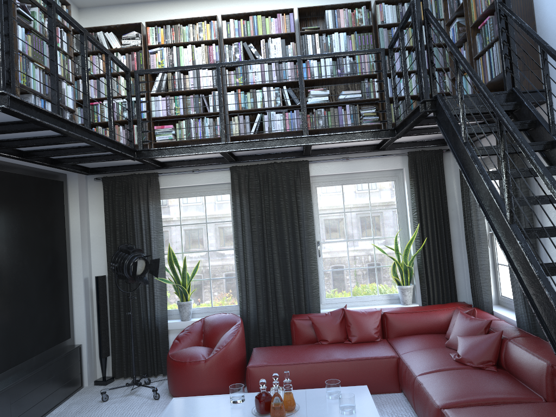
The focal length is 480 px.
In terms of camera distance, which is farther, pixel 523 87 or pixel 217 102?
pixel 217 102

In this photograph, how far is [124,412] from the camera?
14.9 feet

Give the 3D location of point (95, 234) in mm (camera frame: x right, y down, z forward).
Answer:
(-2202, 551, 5815)

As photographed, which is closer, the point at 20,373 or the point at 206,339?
the point at 20,373

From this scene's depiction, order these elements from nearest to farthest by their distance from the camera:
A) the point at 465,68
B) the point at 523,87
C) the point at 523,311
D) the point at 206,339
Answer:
1. the point at 465,68
2. the point at 523,87
3. the point at 523,311
4. the point at 206,339

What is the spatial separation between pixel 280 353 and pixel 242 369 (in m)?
0.46

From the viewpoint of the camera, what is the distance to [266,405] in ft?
11.8

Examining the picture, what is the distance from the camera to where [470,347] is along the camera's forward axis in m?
4.02

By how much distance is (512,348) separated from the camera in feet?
12.3

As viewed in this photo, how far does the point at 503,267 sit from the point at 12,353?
15.9ft

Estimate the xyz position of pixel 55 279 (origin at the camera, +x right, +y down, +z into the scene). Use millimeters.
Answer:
(-2380, 965, 5149)

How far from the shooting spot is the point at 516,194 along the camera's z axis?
4051 millimetres

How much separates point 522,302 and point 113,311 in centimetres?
434

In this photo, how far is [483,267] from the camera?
500cm

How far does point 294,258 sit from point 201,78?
2.36m

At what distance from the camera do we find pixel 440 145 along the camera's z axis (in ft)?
18.5

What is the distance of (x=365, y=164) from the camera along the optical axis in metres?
5.74

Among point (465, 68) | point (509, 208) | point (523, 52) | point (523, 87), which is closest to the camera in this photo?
point (509, 208)

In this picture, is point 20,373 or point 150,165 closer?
point 20,373

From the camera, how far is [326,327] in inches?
199

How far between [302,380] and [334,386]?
766mm

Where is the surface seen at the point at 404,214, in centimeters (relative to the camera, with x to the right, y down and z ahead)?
(152, 30, 580)

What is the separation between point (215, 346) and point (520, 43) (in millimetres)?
4026
